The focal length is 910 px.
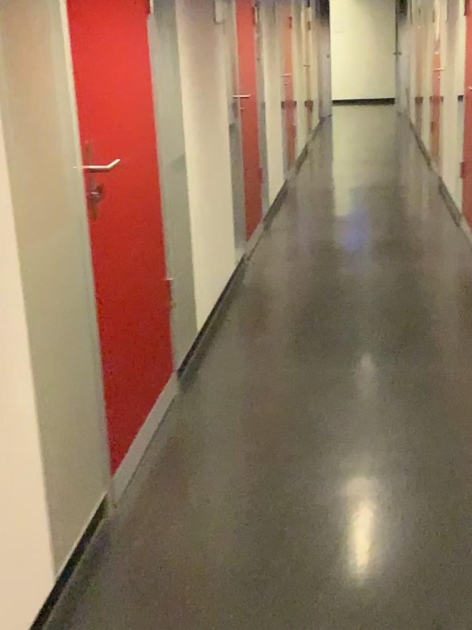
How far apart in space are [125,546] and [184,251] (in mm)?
1636

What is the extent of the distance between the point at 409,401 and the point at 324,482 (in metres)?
0.74

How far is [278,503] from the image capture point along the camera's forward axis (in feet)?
9.39

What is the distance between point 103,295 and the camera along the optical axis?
283cm

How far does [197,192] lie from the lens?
13.9 feet

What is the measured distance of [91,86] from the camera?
8.91ft

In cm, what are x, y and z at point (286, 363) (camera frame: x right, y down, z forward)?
(23, 21, 406)

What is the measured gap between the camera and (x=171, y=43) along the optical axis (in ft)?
12.7

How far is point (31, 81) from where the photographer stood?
88.9 inches

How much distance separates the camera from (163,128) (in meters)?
3.77

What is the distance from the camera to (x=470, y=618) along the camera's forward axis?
2236 millimetres

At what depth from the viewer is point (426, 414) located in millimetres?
3438

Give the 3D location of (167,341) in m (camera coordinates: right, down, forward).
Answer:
(-0.28, 0.11, 3.74)

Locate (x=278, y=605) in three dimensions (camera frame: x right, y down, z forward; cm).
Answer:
(11, 74, 235)
